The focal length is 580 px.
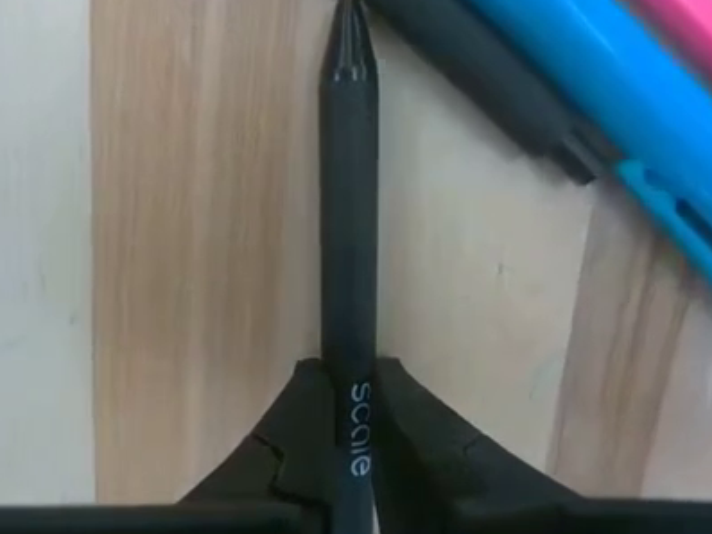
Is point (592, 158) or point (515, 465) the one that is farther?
point (592, 158)

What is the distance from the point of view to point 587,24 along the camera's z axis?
0.09 meters

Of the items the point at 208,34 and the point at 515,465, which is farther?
the point at 208,34

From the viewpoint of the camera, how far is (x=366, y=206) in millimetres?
96

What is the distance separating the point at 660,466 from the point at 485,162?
0.07 meters

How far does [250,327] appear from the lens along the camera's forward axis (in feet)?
0.34

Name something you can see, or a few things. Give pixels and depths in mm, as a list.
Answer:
- barrel [352,389]: 98 mm
- black pen [350,192]: 95 mm

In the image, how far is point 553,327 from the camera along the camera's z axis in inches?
4.22

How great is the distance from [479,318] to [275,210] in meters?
0.04

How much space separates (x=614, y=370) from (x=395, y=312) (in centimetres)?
4.1

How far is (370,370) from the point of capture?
10.1 centimetres

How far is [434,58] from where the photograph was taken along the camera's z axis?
0.09m

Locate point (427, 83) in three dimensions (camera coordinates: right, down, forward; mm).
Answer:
(11, -30, 97)

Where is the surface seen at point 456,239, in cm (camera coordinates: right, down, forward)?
(1.7, -0.5, 10.3)

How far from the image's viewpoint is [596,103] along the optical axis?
0.10 meters

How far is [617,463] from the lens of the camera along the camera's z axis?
0.11 m

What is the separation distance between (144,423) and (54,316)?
0.03m
